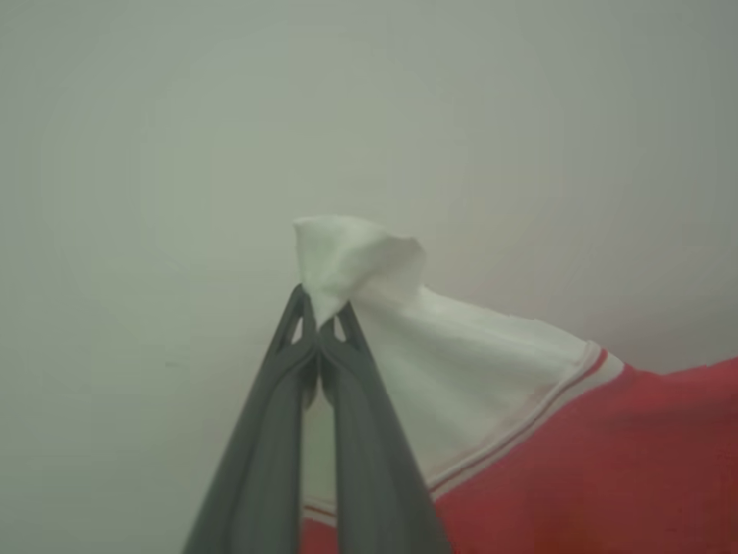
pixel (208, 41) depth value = 24 cm
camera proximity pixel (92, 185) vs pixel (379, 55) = pixel (92, 185)
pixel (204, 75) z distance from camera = 24 cm
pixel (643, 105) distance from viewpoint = 29 cm
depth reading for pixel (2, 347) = 23 cm
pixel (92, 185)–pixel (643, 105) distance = 38 cm
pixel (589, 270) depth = 28 cm
